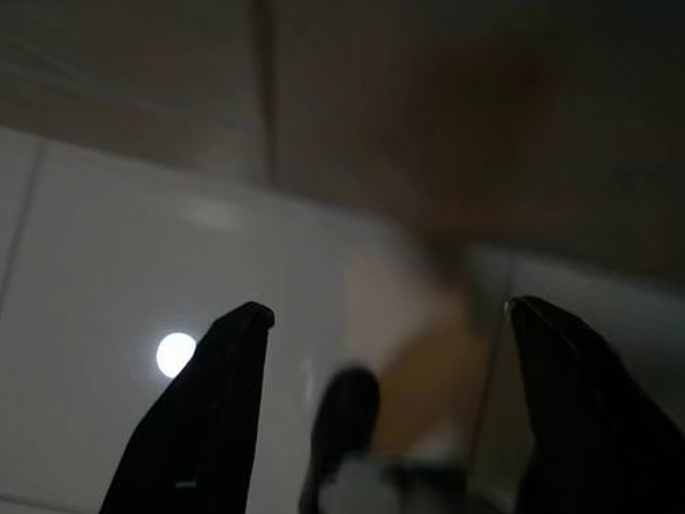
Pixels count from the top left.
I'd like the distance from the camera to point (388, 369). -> About 0.644m.
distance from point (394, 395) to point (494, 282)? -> About 0.178m.
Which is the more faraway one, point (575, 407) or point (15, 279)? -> Point (15, 279).
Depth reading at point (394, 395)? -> About 0.644m.
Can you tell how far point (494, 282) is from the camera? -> About 0.656m.
